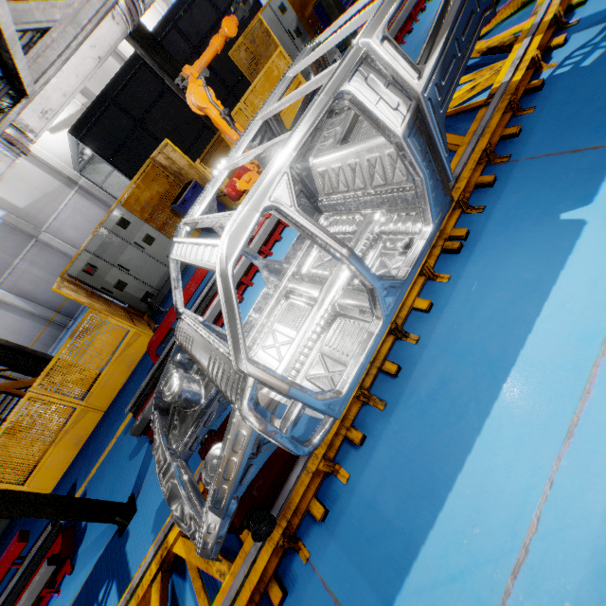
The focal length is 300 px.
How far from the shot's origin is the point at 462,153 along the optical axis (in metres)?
3.19

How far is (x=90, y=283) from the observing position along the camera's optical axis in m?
7.55

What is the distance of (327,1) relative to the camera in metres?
4.59

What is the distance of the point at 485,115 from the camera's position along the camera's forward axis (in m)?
3.20

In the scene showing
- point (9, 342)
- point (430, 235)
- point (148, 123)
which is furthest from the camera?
point (148, 123)

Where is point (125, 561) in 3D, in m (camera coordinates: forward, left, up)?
(3.82, 2.24, -3.25)

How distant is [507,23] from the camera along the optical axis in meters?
4.24

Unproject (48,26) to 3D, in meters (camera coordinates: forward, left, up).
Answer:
(3.01, 2.52, 2.75)

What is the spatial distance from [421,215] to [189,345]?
225cm

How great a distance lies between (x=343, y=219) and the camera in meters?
3.71

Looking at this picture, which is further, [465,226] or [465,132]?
[465,132]

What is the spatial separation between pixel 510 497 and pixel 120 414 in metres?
6.94

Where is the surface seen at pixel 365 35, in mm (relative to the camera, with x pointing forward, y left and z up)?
(1981, -412, 1749)

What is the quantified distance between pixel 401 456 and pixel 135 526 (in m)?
3.89

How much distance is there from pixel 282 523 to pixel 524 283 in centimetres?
266

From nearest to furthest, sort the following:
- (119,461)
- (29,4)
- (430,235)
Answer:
(430,235) < (29,4) < (119,461)

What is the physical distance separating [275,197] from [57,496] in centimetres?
469

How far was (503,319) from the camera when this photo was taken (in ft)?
7.55

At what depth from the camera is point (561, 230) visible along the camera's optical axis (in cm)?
235

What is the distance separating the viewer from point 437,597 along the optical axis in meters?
1.76

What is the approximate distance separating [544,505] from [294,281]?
2.87 m

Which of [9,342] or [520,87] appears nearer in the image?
[520,87]

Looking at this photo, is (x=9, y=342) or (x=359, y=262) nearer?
(x=359, y=262)
